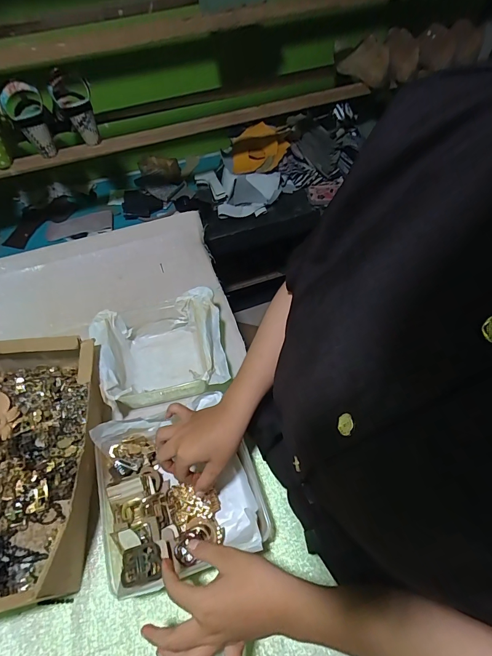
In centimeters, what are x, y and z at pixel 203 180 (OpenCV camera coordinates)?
(-13.1, -45.5, 105.6)

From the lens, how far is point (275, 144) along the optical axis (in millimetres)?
1003

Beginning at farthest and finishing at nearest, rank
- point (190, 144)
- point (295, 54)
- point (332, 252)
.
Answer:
1. point (190, 144)
2. point (295, 54)
3. point (332, 252)

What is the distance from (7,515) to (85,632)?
177 mm

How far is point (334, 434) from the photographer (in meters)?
0.238

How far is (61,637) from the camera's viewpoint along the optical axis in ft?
1.340

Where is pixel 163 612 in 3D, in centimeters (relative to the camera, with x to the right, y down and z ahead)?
(-10.2, 35.0, 42.4)

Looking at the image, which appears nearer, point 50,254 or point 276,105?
point 50,254

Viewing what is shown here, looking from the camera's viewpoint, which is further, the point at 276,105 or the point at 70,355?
the point at 276,105

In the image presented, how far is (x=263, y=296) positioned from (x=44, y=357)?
1.068m

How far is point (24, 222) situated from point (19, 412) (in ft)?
2.298

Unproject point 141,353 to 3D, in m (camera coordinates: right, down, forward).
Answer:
(-0.188, 0.046, 0.618)

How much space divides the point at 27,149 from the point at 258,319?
103.1 centimetres

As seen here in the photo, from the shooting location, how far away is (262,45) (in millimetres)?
1005

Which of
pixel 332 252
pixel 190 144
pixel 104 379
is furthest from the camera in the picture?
pixel 190 144

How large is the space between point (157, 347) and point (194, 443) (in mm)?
261

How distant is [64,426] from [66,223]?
69.7 centimetres

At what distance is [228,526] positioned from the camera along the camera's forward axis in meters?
0.464

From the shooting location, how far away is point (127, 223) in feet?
3.301

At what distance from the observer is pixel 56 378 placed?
54.9 centimetres

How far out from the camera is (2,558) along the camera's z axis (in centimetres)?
43.9

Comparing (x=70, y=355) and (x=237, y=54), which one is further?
(x=237, y=54)

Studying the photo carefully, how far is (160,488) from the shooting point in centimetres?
48.9
